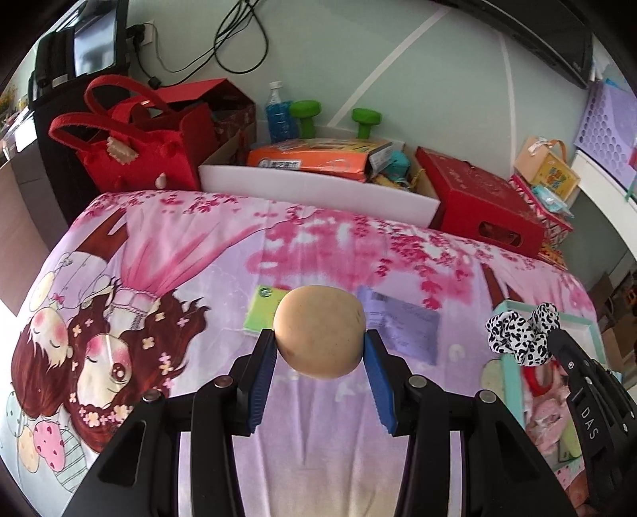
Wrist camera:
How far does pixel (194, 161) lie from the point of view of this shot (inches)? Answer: 13.1
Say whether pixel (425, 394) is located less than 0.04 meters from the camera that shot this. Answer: no
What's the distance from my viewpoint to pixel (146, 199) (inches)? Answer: 12.9
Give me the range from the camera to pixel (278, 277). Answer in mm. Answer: 261
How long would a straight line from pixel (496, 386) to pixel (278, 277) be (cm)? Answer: 27.7
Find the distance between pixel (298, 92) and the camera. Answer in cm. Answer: 48.9
